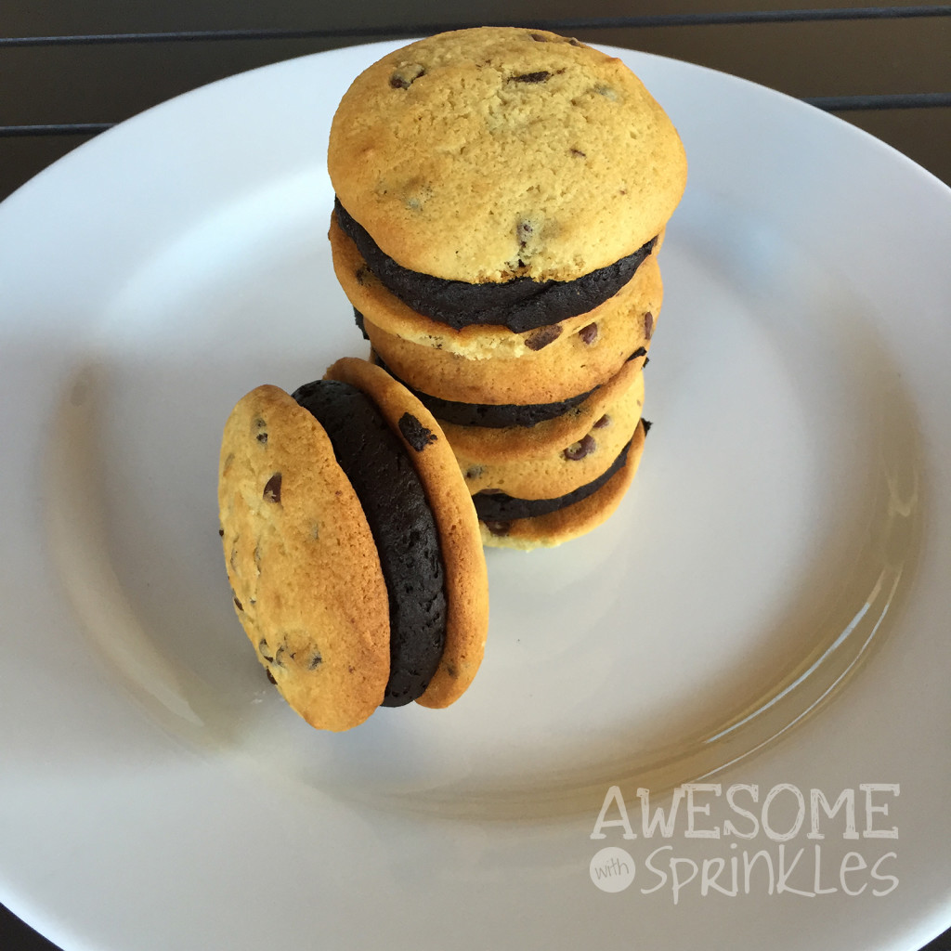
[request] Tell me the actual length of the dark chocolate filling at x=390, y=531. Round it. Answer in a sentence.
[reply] It's about 6 centimeters long.
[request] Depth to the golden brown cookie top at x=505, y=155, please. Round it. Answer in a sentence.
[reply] I'd estimate 24 centimeters.
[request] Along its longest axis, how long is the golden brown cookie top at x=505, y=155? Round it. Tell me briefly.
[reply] 7 centimeters, roughly.
